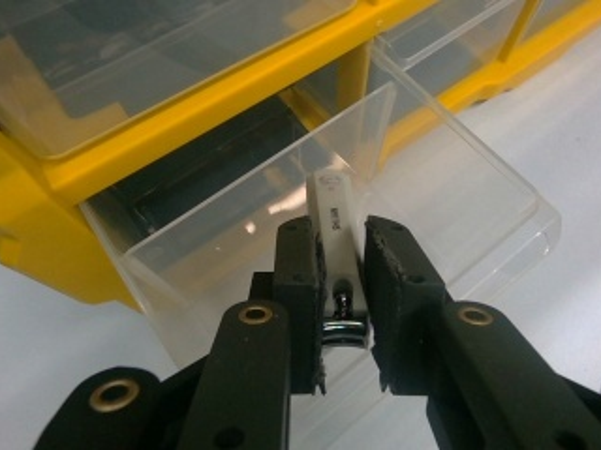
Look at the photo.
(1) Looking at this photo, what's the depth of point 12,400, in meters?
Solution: Roughly 0.205 meters.
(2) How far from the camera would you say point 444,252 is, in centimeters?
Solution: Roughly 23.1 centimeters.
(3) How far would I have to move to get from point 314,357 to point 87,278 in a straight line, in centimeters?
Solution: Roughly 10.3 centimeters.
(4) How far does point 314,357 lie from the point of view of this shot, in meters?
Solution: Roughly 0.081 meters.
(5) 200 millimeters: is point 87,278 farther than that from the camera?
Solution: No.
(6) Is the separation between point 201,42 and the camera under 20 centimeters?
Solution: Yes.
